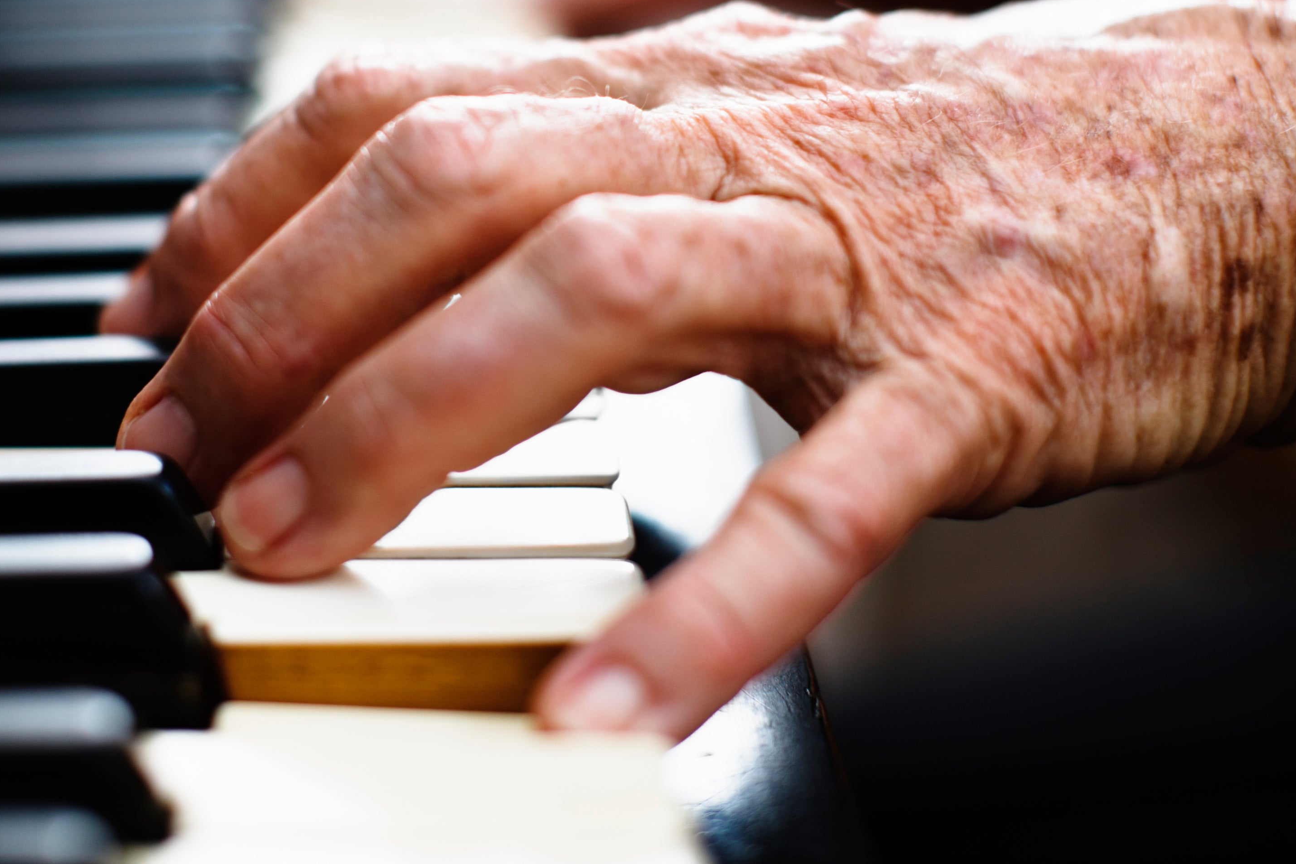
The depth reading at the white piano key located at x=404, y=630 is 23.8 centimetres.
